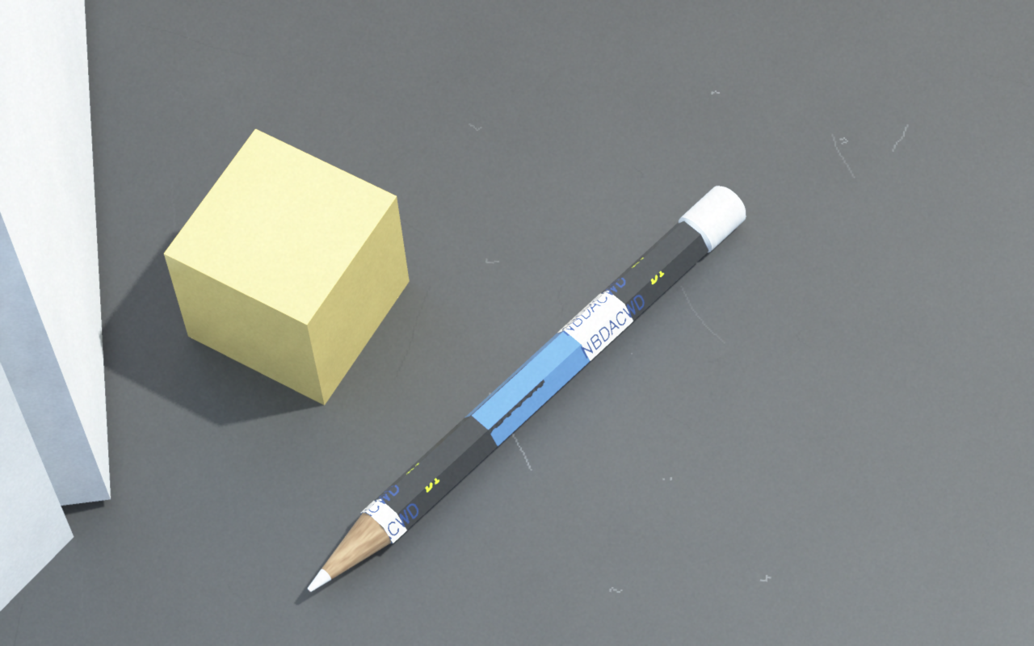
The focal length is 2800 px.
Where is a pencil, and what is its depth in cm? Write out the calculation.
Pixel: (536, 380)
Endpoints: (308, 589), (737, 196)
Size in pixels = √((737 - 308)² + (589 - 196)²) = 582 px
Physical size ≈ 13.8 cm
Distance = focal length × physical size / size in pixels = 2800 × 13.8 / 582 = 66.4 cm
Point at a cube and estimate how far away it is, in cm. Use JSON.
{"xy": [289, 266], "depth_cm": 62.5}
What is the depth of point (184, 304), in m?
0.646
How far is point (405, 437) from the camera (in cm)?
64.6
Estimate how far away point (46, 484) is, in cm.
61.1
